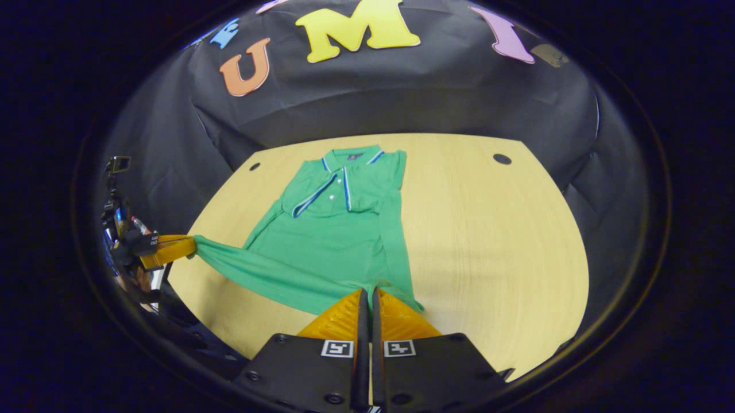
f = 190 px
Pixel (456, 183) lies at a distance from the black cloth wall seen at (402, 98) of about 13.5 inches.
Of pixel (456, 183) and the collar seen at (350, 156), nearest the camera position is pixel (456, 183).
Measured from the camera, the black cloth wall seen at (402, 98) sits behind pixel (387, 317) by 14.0 inches.
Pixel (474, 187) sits 13.3 inches from the camera.
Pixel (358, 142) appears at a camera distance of 22.5 inches.
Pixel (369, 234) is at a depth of 12.1 inches.
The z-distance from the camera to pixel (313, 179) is 17.8 inches.
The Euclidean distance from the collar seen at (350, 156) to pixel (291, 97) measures 13.9 inches.
